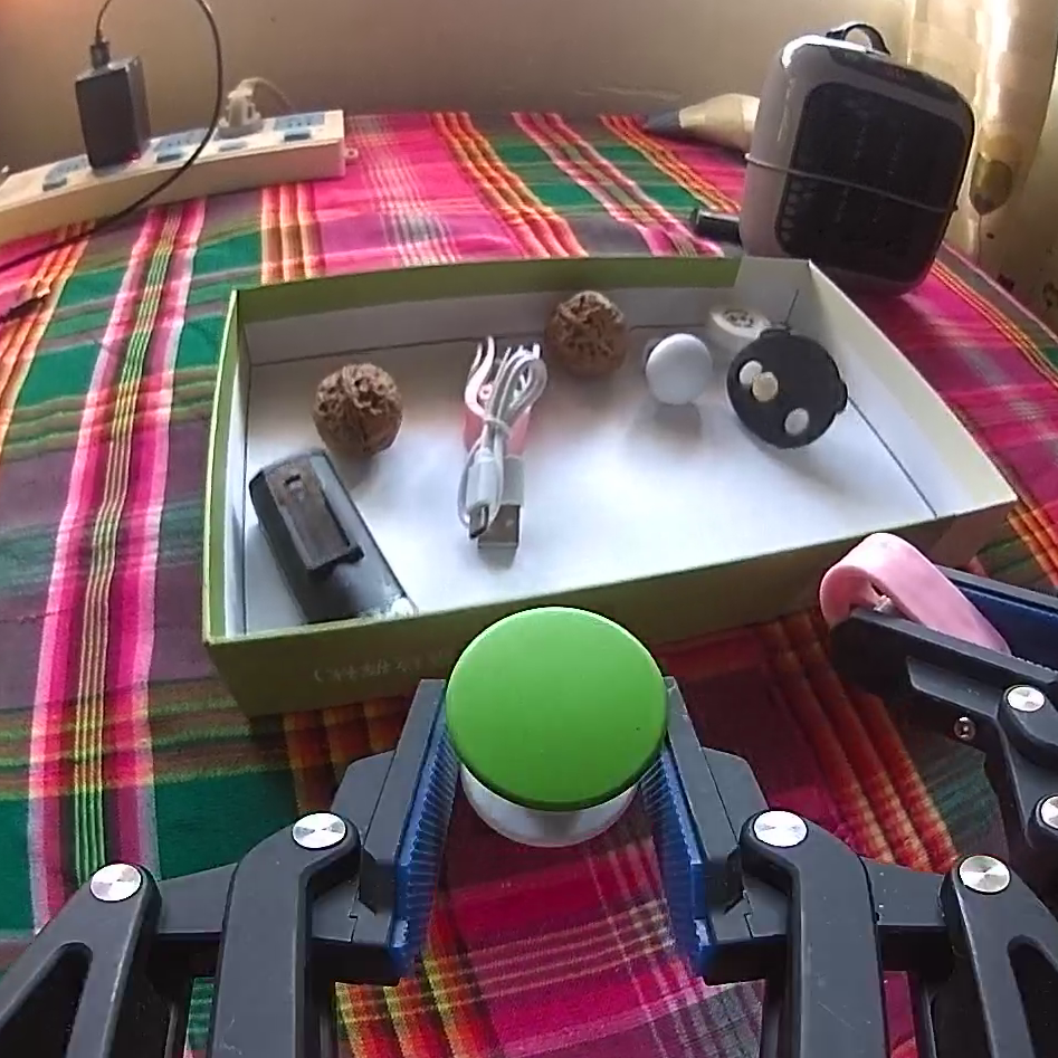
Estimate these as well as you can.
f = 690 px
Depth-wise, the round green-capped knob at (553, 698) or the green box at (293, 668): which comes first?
the round green-capped knob
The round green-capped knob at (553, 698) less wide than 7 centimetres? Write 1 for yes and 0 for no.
1
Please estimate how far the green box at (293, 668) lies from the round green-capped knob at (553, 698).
about 7.1 centimetres
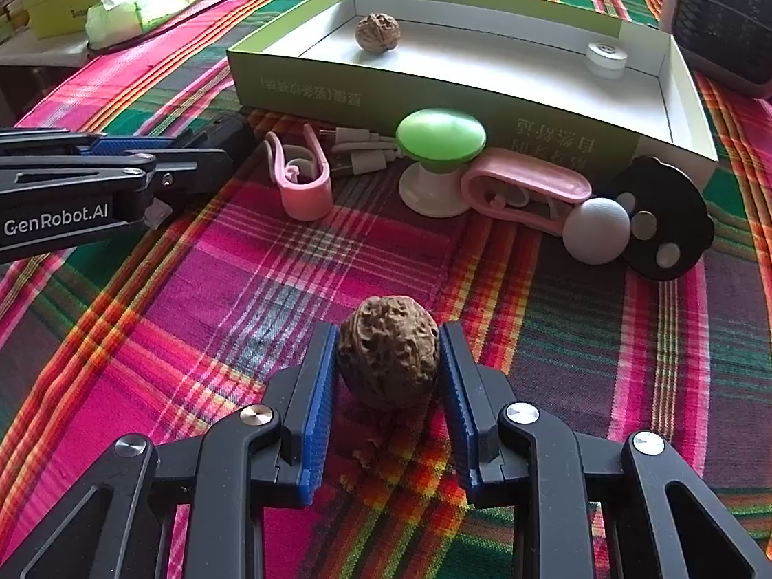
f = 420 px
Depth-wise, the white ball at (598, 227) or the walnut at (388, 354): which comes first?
the walnut
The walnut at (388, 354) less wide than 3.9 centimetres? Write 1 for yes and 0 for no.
1
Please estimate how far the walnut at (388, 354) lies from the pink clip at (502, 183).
about 8.5 centimetres
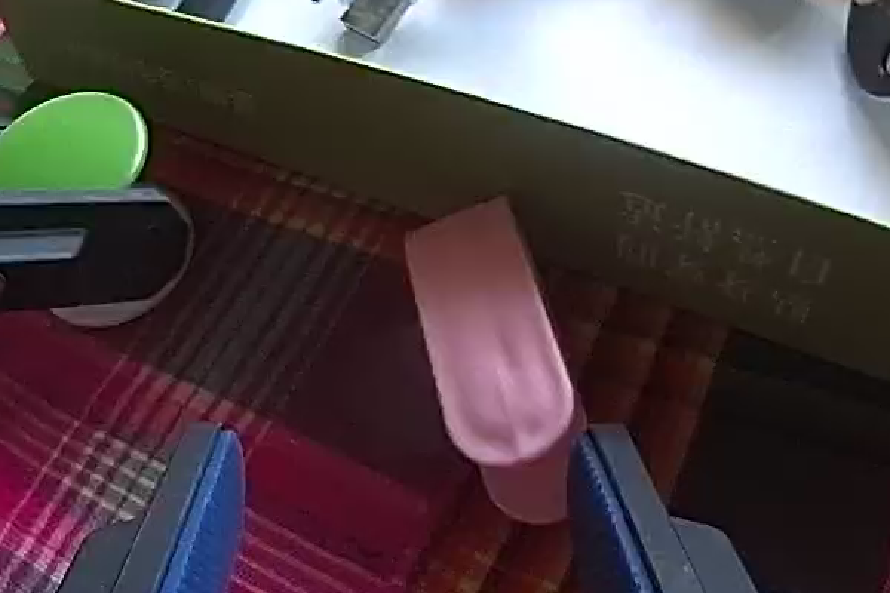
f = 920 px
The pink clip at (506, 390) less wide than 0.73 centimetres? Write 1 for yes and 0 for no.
0
